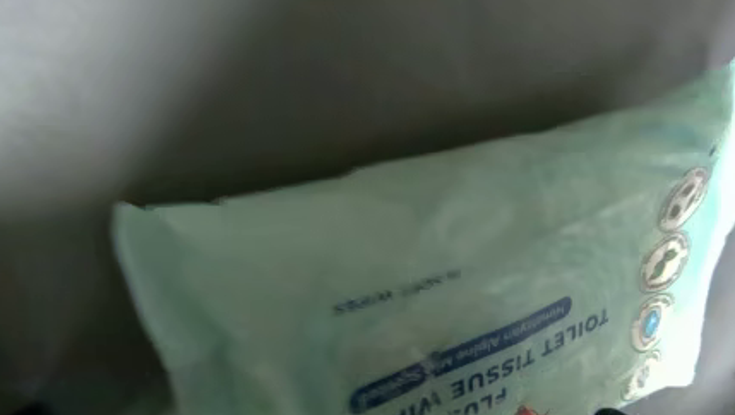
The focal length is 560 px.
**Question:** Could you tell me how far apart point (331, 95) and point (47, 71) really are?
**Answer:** 4.4 centimeters.

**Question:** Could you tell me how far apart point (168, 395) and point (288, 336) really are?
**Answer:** 3.5 centimeters.

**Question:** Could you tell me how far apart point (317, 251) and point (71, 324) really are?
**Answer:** 4.3 centimeters.

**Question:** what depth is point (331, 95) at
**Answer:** 9.5 centimeters.

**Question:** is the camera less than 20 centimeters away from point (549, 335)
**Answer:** Yes.

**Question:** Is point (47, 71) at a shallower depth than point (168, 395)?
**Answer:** Yes.

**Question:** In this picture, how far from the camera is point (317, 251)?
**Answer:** 8.3 centimeters.

